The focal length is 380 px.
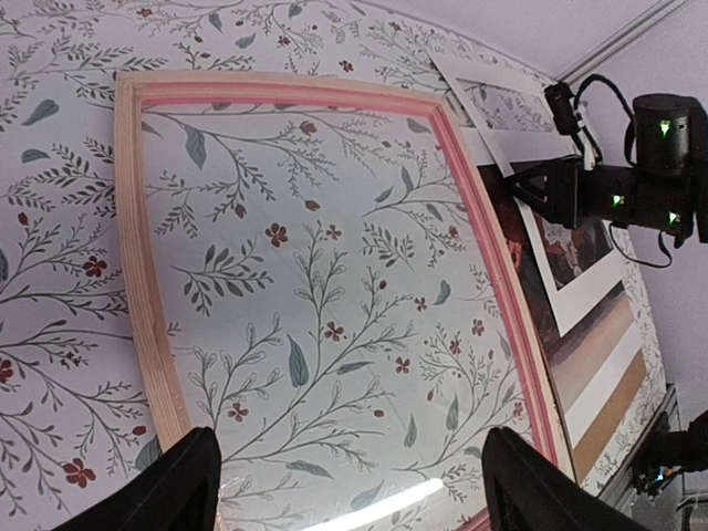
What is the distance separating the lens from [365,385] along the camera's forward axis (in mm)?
260

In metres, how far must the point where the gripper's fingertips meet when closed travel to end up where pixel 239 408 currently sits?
0.146

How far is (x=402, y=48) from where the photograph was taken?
421 millimetres

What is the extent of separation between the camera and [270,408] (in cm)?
22.4

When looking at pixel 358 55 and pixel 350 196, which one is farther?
pixel 358 55

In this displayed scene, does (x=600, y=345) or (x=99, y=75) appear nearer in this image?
(x=99, y=75)

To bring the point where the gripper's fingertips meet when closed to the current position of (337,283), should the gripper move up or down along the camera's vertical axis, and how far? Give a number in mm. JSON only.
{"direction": "up", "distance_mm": 35}

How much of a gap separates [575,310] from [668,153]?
0.246 metres

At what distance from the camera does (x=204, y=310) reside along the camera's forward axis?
22.4 centimetres

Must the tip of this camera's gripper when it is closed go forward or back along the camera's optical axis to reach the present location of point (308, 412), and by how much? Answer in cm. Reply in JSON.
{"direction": "forward", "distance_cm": 14.1}

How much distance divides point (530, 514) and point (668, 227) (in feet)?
1.057

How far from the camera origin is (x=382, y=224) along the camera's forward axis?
31.2 cm

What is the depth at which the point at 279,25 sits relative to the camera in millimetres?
335

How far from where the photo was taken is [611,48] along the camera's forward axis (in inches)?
23.69

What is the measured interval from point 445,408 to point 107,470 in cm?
25.0

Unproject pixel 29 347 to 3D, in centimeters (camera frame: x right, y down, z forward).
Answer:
(-19.0, 5.2, 16.3)

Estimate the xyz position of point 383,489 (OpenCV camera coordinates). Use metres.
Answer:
(0.024, 0.167, 0.239)

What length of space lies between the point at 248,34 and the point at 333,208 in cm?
19.8

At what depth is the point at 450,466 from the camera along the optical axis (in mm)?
271

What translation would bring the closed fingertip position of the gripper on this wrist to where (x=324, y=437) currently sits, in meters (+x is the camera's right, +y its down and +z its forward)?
(-0.018, 0.067, 0.140)

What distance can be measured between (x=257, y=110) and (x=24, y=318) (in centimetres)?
23.3

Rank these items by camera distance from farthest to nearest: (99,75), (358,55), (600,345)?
1. (600,345)
2. (358,55)
3. (99,75)

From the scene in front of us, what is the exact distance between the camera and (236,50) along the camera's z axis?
11.79 inches

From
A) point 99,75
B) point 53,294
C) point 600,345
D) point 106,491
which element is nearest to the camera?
point 106,491

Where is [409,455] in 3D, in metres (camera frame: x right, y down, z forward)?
(0.045, 0.148, 0.258)

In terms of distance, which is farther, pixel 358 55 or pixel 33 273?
pixel 358 55

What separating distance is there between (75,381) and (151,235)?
104mm
